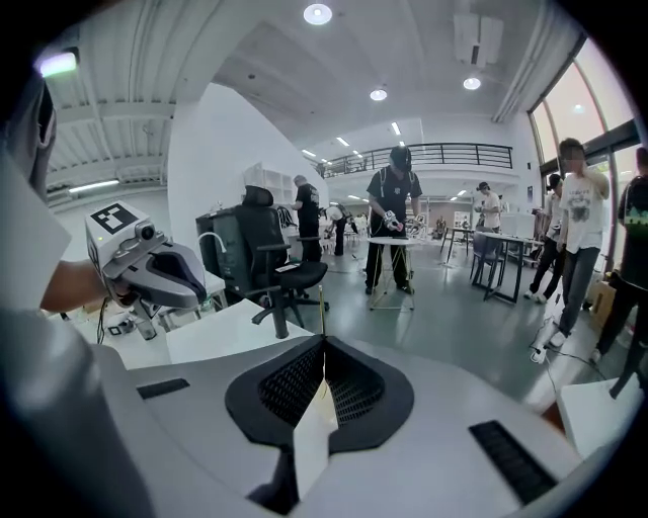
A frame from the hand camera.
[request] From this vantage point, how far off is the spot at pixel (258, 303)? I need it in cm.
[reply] I'd say 145.3 centimeters.
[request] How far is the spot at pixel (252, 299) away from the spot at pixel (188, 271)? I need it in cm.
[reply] Around 143.2 centimeters.
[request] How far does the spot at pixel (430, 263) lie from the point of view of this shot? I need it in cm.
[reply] Looks like 270.7 centimeters.
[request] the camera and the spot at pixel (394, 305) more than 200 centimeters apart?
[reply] no
